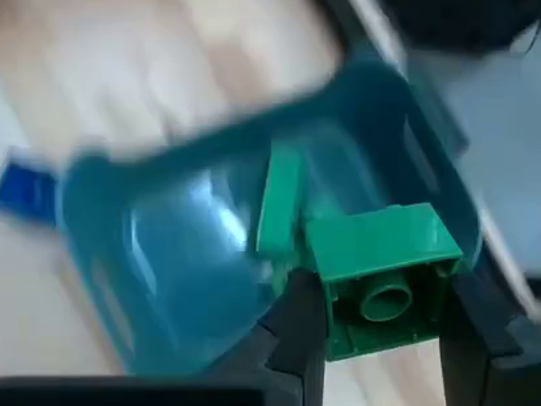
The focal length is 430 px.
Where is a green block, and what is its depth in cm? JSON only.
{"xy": [385, 253], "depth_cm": 9.7}
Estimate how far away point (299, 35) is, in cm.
31.7
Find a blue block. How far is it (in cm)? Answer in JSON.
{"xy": [24, 195], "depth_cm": 22.8}
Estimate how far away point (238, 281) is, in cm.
25.9
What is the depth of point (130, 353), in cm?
18.9
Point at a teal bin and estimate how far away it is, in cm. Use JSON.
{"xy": [159, 214], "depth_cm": 26.1}
